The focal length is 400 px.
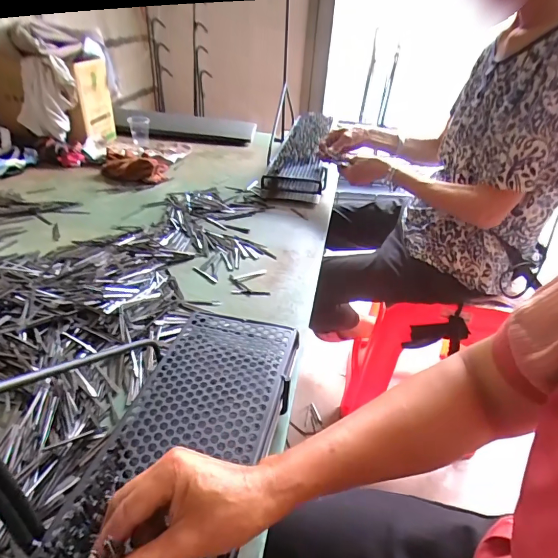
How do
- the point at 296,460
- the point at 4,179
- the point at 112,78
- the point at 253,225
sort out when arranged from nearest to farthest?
the point at 296,460 < the point at 253,225 < the point at 4,179 < the point at 112,78

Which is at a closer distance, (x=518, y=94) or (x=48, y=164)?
(x=518, y=94)

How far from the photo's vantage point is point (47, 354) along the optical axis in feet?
1.775

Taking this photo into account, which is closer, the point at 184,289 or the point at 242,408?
the point at 242,408

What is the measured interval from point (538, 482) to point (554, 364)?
7.4 cm

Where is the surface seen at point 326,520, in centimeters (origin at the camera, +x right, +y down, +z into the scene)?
(4.9, 25.2, 41.8)

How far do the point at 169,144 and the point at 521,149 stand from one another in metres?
1.092

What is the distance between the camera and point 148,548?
256mm

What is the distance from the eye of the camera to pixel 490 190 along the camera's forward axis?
2.418 ft

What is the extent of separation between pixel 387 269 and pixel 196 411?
0.583 m

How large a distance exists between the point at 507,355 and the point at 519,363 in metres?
0.031

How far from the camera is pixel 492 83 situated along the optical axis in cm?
76.4

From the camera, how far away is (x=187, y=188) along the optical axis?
109.2cm

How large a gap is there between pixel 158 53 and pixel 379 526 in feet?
7.397

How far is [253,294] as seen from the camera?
700mm

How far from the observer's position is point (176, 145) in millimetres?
1373

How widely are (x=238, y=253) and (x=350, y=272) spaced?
0.809 feet

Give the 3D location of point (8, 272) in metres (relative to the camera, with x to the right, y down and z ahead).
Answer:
(-0.450, -0.011, 0.666)

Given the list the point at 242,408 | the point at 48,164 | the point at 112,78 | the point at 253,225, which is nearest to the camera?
the point at 242,408

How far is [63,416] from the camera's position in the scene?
46.4 cm

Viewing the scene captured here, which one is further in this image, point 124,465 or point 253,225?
point 253,225

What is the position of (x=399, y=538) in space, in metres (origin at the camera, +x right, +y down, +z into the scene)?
(0.122, 0.262, 0.403)

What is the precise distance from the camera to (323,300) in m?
0.896
